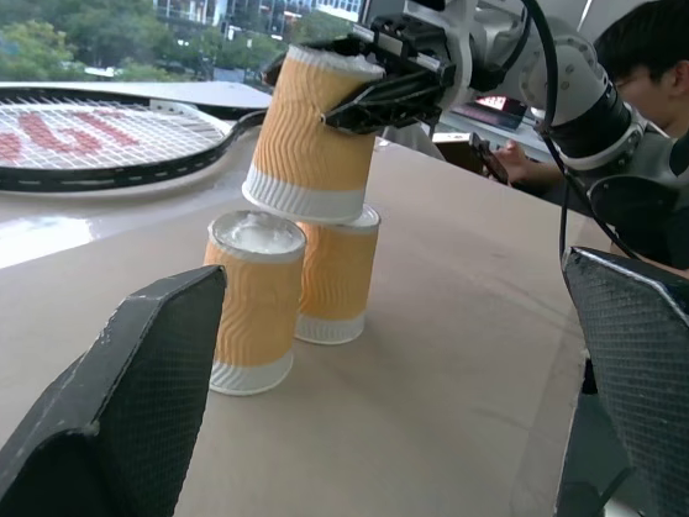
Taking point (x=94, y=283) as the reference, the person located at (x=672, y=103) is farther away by 22.3 inches.
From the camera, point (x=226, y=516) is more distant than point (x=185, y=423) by 5.2 inches.
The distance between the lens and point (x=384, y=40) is 11.8 inches.
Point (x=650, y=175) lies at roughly 15.5 inches from the camera.
